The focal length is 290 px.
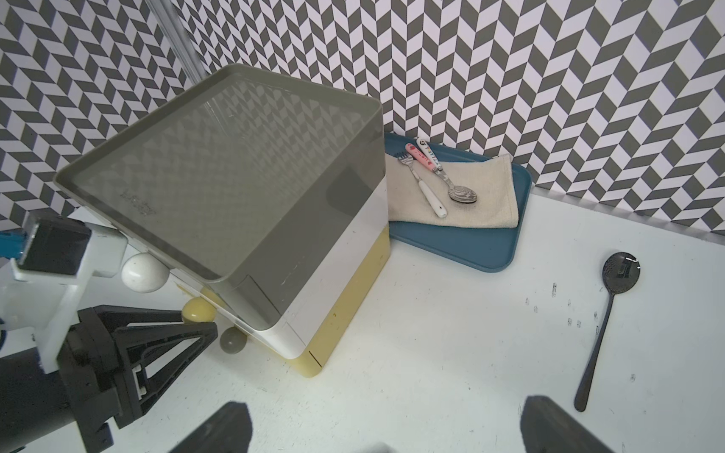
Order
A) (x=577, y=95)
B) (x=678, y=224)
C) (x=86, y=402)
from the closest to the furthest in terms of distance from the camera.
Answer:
(x=86, y=402), (x=577, y=95), (x=678, y=224)

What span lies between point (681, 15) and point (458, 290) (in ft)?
1.166

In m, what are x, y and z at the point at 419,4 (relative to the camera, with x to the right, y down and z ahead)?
(0.078, -0.279, 0.404)

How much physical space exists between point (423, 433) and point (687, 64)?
1.558ft

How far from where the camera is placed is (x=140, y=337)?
0.229 m

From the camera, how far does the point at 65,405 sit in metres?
0.187

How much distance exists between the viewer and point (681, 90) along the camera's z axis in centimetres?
33.3

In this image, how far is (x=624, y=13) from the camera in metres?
0.318

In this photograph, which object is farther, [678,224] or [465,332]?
[678,224]

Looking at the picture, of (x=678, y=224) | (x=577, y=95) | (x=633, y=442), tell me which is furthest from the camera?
(x=678, y=224)

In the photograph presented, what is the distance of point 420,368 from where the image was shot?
33.1 centimetres

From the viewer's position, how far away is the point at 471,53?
0.413m

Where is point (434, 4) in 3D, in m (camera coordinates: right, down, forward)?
(0.096, -0.275, 0.396)

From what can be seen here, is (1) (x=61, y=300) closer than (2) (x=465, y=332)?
Yes

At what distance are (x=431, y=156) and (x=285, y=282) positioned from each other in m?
0.383

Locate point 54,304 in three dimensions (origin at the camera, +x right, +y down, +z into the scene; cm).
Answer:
(-20.5, 4.9, 18.9)

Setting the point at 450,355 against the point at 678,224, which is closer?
the point at 450,355

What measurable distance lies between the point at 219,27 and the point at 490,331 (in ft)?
2.282

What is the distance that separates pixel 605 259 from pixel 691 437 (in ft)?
0.669

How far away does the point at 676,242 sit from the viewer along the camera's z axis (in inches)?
16.13

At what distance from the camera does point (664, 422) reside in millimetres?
281

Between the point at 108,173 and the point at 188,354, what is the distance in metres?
0.157

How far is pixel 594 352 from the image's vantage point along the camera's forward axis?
32.6cm
